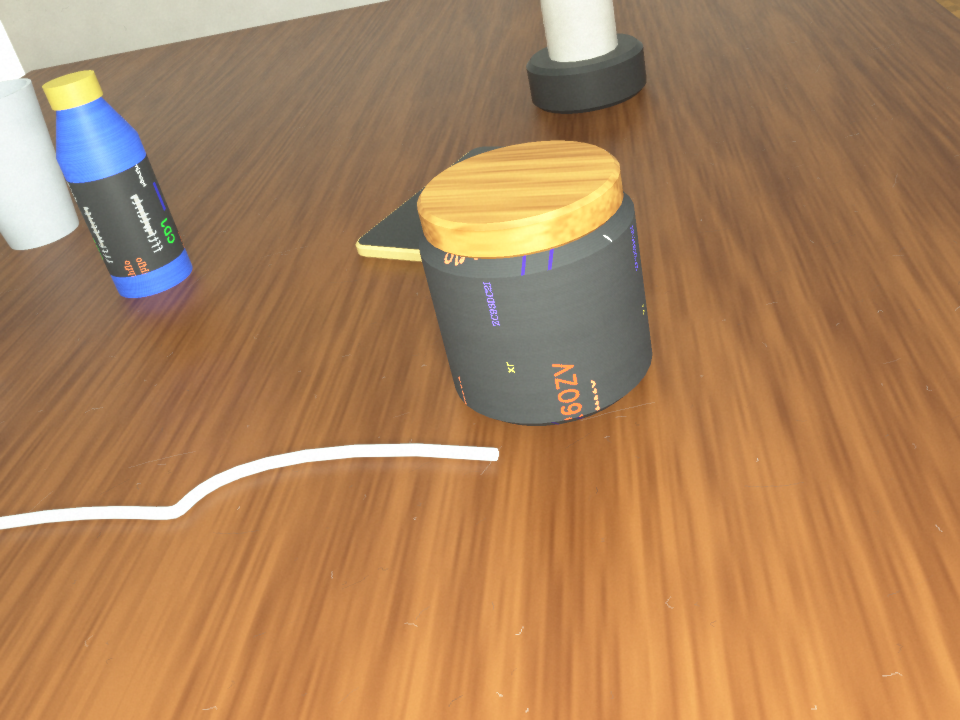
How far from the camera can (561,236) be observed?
0.348 meters

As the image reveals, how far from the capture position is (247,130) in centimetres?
85.8

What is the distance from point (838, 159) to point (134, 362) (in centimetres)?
42.1

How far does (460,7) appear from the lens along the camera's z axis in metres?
1.111

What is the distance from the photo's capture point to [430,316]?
19.48 inches

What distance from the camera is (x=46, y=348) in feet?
1.828

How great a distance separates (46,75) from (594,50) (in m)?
0.904

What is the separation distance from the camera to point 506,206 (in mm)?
356

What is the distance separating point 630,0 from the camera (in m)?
0.974

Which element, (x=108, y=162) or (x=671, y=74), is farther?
(x=671, y=74)

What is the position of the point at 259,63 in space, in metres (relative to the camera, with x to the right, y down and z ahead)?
(-0.253, -0.340, 1.078)

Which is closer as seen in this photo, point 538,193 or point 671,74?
point 538,193

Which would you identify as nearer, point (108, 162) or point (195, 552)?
point (195, 552)

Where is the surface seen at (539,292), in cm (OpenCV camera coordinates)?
(2.2, -2.5, 35.4)

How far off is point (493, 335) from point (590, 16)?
1.347ft

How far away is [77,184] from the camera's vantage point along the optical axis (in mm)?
554

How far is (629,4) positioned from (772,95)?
13.78 inches
